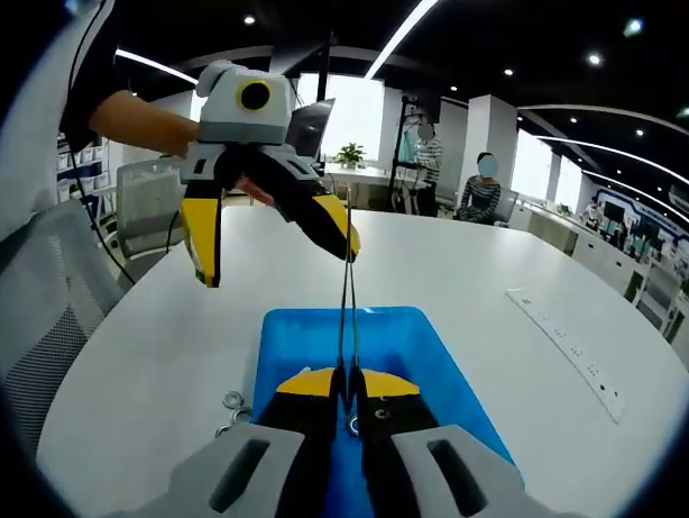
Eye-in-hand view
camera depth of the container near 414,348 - 6.9 inches
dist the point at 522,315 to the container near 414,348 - 8.7 inches
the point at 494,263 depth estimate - 17.1 inches
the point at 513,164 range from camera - 126.9 inches
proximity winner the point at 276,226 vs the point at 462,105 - the point at 276,226
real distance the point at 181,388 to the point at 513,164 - 188.2 inches
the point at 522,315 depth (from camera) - 10.5 inches
